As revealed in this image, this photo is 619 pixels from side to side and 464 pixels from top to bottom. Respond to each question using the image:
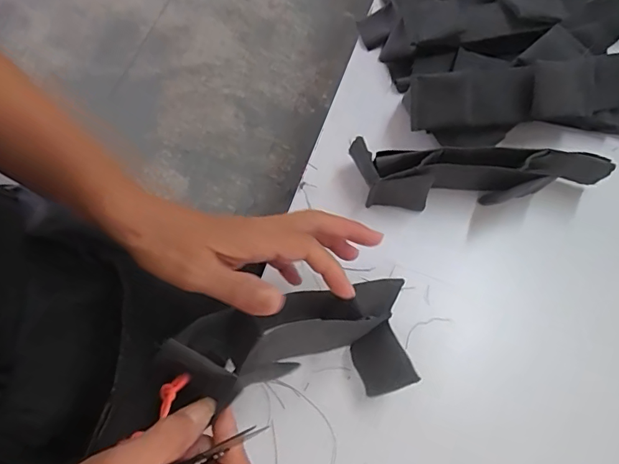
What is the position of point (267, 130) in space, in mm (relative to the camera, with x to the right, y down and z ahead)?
(-128, -308, 1430)

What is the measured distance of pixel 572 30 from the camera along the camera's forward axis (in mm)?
429

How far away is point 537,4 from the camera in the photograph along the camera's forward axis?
1.478 ft

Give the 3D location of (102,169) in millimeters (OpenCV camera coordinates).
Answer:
(-130, -39, 289)

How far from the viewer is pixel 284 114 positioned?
143.7cm

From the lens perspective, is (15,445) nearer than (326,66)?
Yes

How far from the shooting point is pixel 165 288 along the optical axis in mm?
358

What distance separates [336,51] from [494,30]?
1121 mm

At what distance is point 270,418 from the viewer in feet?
1.11

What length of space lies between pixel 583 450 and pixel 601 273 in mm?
137

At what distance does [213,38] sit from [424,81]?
1.42m

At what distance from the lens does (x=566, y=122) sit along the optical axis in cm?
43.8

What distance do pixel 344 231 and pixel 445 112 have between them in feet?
0.54

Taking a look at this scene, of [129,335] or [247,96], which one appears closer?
[129,335]

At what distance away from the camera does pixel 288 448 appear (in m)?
0.33

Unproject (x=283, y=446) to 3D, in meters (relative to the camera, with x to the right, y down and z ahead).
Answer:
(-0.019, 0.158, 0.333)

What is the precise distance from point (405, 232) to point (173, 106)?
4.358ft

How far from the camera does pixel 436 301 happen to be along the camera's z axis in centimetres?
37.6

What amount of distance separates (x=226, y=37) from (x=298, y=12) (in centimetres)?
28.3

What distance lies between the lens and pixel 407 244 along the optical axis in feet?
1.29

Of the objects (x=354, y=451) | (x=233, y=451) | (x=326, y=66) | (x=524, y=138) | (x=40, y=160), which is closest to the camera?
(x=233, y=451)

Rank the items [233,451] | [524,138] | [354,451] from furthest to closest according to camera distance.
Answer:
[524,138]
[354,451]
[233,451]

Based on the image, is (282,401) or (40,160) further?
(282,401)
